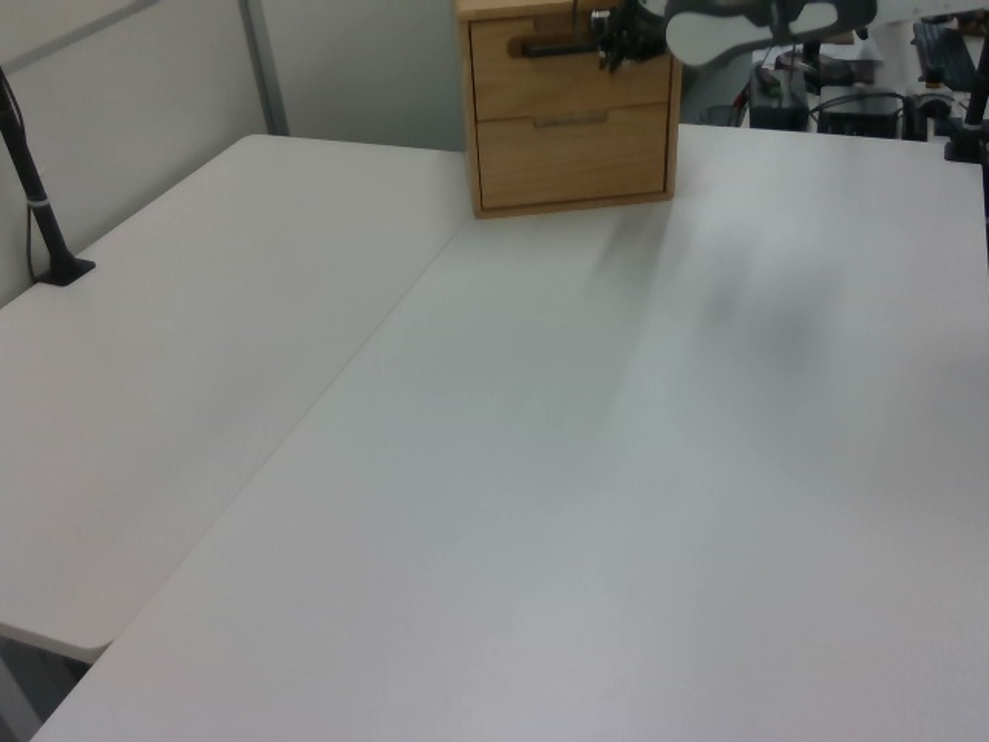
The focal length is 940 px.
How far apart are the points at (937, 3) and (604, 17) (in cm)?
47.7
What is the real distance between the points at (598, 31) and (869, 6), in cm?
44.4
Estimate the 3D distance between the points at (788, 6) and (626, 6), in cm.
30.4
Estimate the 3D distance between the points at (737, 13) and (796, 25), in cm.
6.8
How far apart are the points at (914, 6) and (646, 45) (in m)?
0.47
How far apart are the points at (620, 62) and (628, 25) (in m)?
0.11
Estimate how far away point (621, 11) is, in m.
1.28
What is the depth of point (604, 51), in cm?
137.1
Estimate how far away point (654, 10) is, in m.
1.23
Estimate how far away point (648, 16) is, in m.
1.25
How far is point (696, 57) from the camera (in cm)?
111.3
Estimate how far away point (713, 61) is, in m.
1.11
